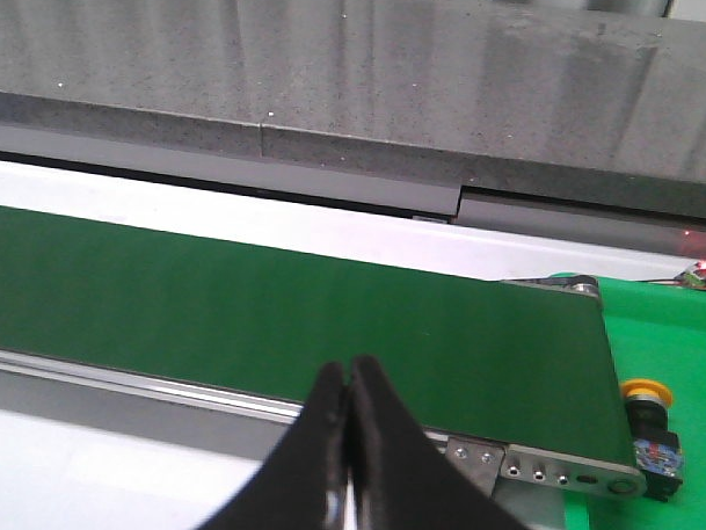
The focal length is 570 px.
The green conveyor belt located at (x=268, y=313) lies at a distance from the button located at (x=649, y=428) of about 28.1cm.
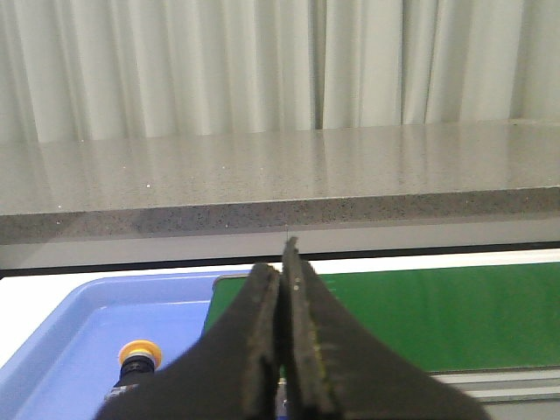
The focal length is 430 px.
Pixel (x=150, y=27) lies at a distance from the yellow-capped button located at (x=139, y=356) of about 92.5cm.
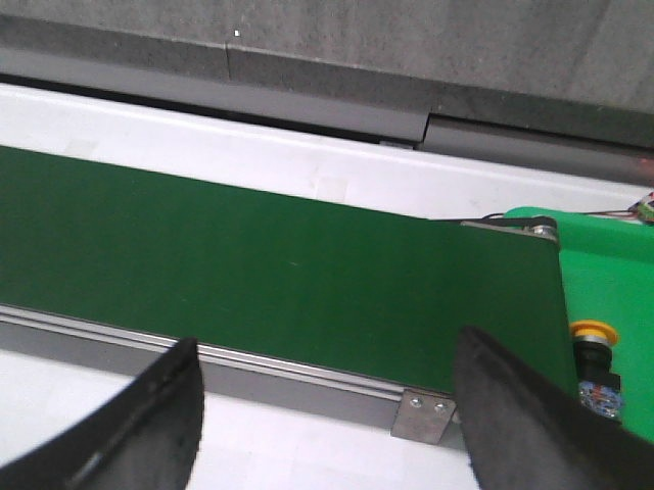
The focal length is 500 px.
Pixel (x=34, y=368) lies at a distance from the button located at (x=595, y=347) of about 42.7cm.
